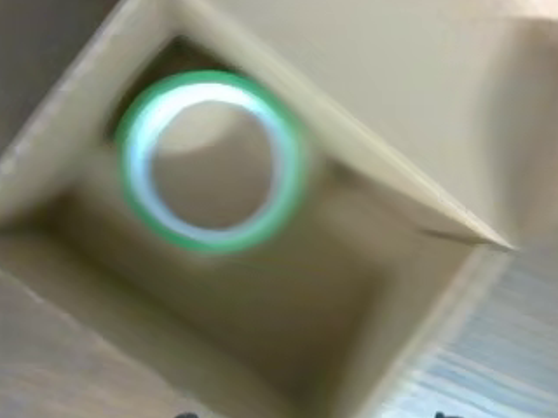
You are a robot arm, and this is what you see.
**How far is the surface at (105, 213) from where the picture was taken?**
0.339m

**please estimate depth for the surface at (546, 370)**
0.358m

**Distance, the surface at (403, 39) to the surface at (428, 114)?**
0.044m

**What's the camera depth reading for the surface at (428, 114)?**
0.273m

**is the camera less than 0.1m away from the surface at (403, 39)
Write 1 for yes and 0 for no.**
0

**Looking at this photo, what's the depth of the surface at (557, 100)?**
0.353m

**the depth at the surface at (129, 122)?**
0.311m

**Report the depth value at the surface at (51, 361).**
0.340m

